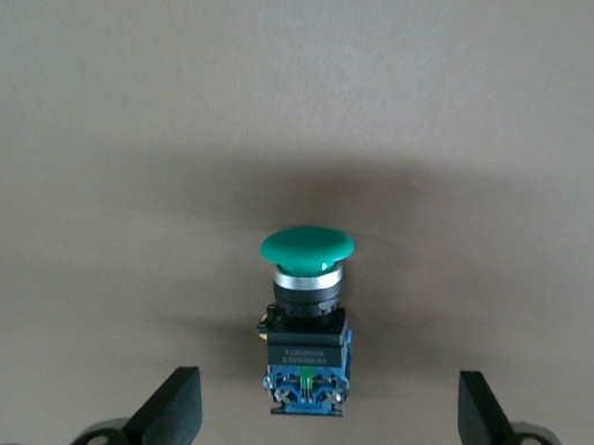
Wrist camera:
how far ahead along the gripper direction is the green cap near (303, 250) 1.8 cm.
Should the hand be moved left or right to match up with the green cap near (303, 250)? Left.
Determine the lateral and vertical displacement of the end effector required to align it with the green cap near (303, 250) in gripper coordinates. 1.3 cm left, 4.6 cm up.
